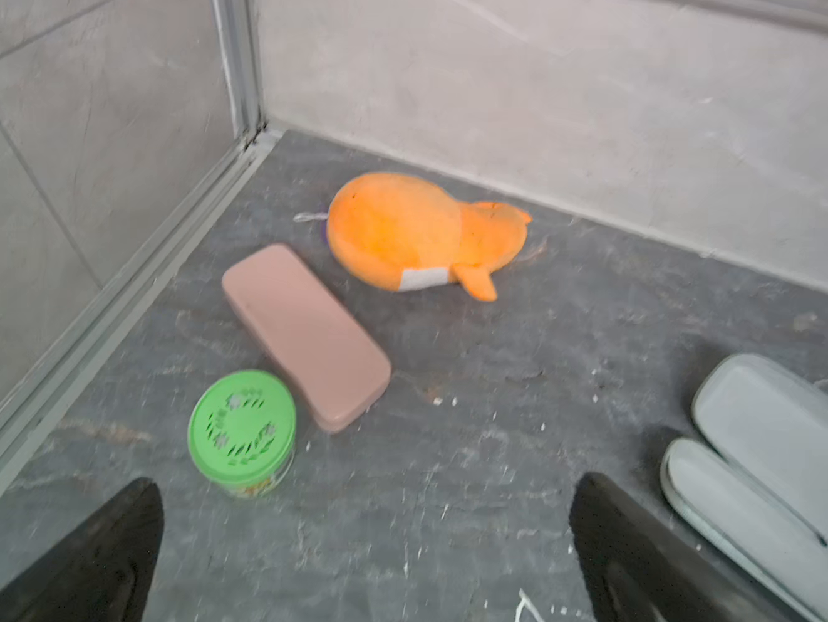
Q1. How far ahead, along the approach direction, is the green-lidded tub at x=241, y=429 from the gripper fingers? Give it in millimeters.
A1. Approx. 137 mm

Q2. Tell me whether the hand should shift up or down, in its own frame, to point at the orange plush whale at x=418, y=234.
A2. Down

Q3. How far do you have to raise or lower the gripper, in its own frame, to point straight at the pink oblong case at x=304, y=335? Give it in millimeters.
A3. 112 mm down

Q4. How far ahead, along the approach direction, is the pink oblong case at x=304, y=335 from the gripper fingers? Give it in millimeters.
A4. Approx. 219 mm

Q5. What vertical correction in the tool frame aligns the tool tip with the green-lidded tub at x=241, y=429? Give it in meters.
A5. 0.123 m down

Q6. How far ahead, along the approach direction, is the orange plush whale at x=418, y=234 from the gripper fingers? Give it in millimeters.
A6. Approx. 268 mm

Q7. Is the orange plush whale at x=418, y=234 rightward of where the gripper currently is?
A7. Yes

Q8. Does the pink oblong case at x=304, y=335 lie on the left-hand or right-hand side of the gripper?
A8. Left

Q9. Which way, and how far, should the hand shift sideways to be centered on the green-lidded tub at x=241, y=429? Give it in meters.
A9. 0.081 m to the left

